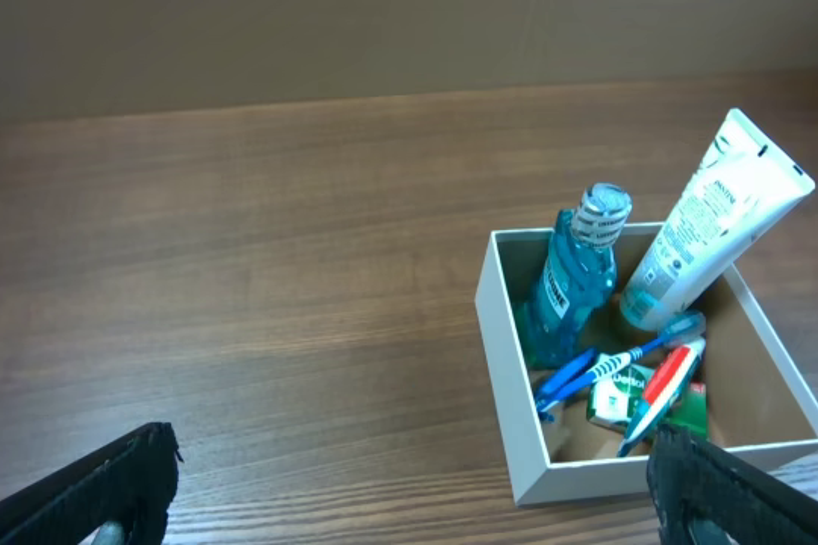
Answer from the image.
| fingertip plane to the blue bottle | 238 millimeters |
| sensor-to-toothpaste tube @ 750,182 distance | 307 millimeters |
| L/R of the toothpaste tube @ 750,182 w.r.t. gripper | right |
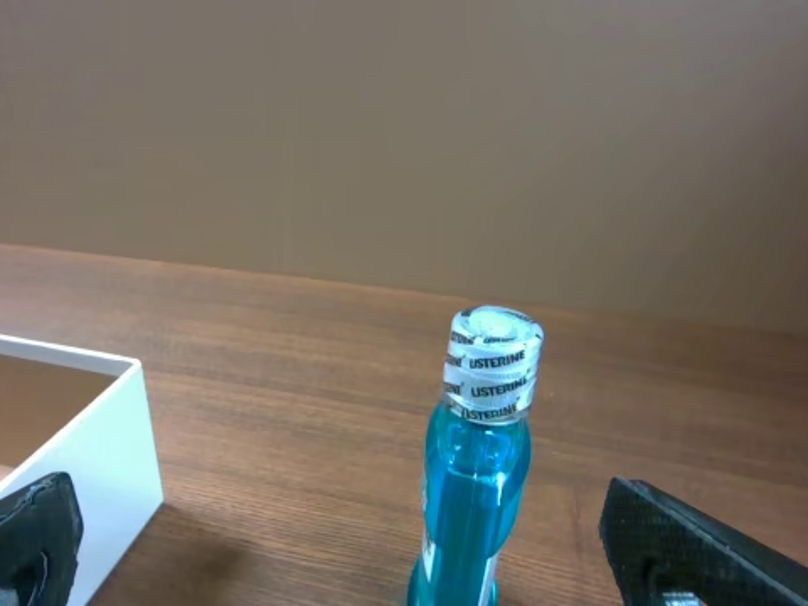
| fingertip plane to the blue bottle | 72 millimeters |
| L/R of the blue bottle w.r.t. gripper | right |
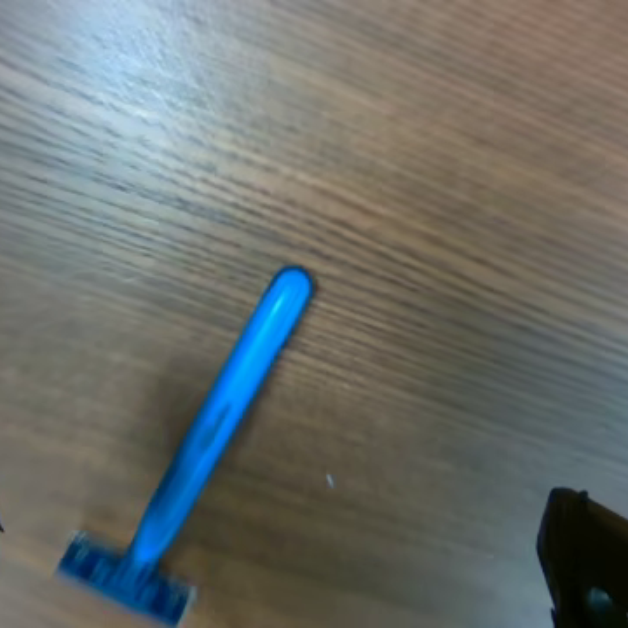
| fingertip plane to the blue razor | 45 millimeters |
| L/R of the blue razor w.r.t. gripper | left |
